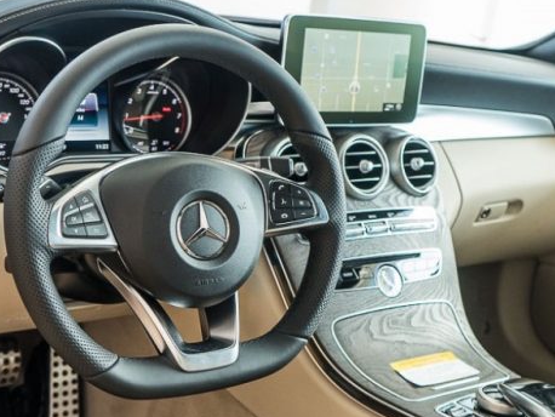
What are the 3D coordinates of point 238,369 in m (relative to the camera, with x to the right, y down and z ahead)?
(-0.05, 0.21, 1.13)

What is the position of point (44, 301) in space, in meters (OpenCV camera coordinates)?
(-0.28, 0.11, 1.01)

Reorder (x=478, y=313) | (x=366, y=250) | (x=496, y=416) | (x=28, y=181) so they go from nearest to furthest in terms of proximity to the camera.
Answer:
(x=28, y=181) < (x=496, y=416) < (x=366, y=250) < (x=478, y=313)

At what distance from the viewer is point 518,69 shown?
7.49 ft

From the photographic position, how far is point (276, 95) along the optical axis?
4.05 ft

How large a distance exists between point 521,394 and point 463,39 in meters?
1.31

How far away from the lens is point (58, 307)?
3.34ft

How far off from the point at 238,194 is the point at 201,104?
1.46ft

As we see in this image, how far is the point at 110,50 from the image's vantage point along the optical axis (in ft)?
3.54

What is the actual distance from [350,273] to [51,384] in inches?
29.7

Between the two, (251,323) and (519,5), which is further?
(519,5)

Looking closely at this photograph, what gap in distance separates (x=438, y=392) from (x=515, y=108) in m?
1.02

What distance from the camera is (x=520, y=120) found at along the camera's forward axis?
224cm

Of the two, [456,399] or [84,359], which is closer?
[84,359]

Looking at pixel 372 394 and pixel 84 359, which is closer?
pixel 84 359

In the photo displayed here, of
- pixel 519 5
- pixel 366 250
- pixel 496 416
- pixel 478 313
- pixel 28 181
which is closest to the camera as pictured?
pixel 28 181

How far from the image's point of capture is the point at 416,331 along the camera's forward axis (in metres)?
1.64

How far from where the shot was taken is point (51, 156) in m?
1.03

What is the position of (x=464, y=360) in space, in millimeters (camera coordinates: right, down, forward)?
(339, 277, 1597)

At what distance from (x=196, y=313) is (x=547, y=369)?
4.35 ft

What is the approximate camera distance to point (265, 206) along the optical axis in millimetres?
1223

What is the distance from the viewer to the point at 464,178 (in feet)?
6.63

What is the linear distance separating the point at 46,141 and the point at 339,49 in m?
0.80
